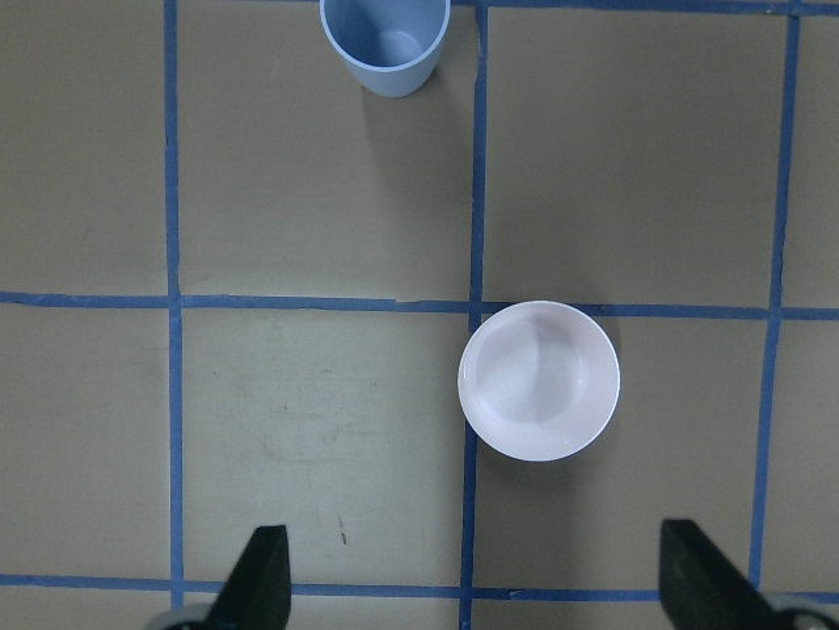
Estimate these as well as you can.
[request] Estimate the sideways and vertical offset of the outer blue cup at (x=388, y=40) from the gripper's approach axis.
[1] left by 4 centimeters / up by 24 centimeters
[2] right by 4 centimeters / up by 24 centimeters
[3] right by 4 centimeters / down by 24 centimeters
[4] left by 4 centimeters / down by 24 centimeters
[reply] 1
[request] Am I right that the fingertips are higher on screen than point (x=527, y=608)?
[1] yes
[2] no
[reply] 1
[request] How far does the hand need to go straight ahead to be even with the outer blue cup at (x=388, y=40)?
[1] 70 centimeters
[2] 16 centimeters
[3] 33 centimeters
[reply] 3
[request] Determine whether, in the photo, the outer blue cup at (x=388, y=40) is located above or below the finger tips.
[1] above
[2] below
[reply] 1
